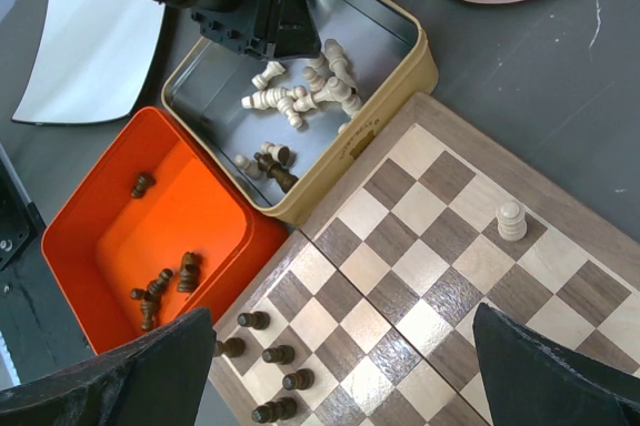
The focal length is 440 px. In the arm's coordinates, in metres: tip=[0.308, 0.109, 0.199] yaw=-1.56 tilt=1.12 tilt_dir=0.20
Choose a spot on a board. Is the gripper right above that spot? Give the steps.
Board: at (373, 297)
Spot straight below the gripper: (430, 337)
Error right in the picture ~ -0.041 m
Error up in the picture ~ 0.028 m
Picture right, in the arm's axes = (cos(yaw), sin(yaw)) = (cos(-1.56), sin(-1.56)) = (0.011, -1.000)
Picture up, in the arm's axes = (-sin(yaw), cos(yaw)) = (1.000, 0.011)
Move = error right * picture right + error up * picture up = -0.041 * (0.011, -1.000) + 0.028 * (1.000, 0.011) = (0.028, 0.041) m
Target = tip + move = (0.308, 0.109) + (0.028, 0.041) = (0.336, 0.150) m
Distance to move = sqrt(0.028**2 + 0.041**2) = 0.050 m
Lined up (within 0.02 m)? 0.050 >= 0.02, so no
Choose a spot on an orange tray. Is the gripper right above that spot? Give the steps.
Orange tray: at (109, 242)
Spot straight below the gripper: (430, 337)
Error right in the picture ~ -0.346 m
Error up in the picture ~ 0.103 m
Picture right, in the arm's axes = (cos(yaw), sin(yaw)) = (cos(-1.56), sin(-1.56)) = (0.011, -1.000)
Picture up, in the arm's axes = (-sin(yaw), cos(yaw)) = (1.000, 0.011)
Move = error right * picture right + error up * picture up = -0.346 * (0.011, -1.000) + 0.103 * (1.000, 0.011) = (0.099, 0.347) m
Target = tip + move = (0.308, 0.109) + (0.099, 0.347) = (0.407, 0.456) m
Distance to move = sqrt(0.099**2 + 0.347**2) = 0.361 m
Lined up (within 0.02 m)? 0.361 >= 0.02, so no
